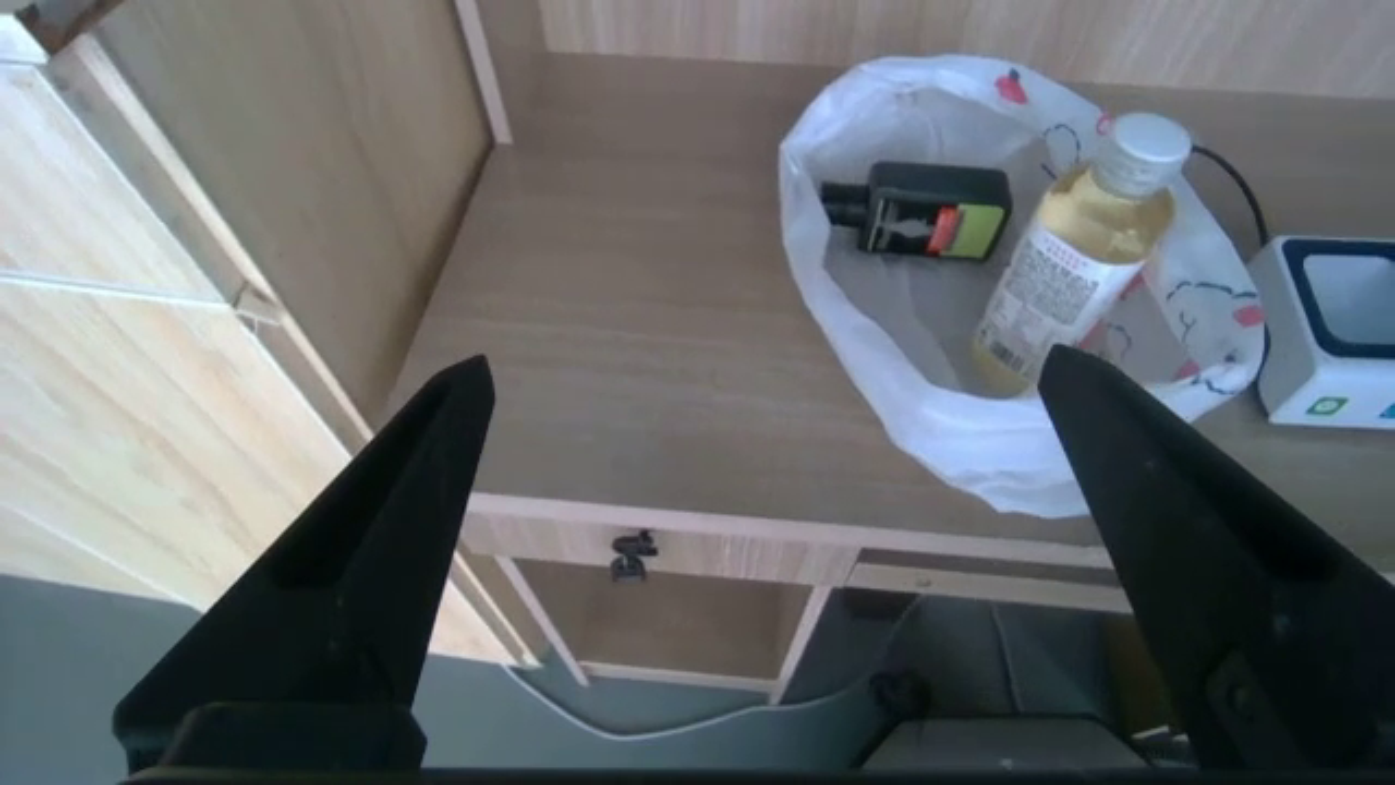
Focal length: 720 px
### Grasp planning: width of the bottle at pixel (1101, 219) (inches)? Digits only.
2.3

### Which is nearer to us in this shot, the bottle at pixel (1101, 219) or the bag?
bottle

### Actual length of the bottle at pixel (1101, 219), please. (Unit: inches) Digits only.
6.8

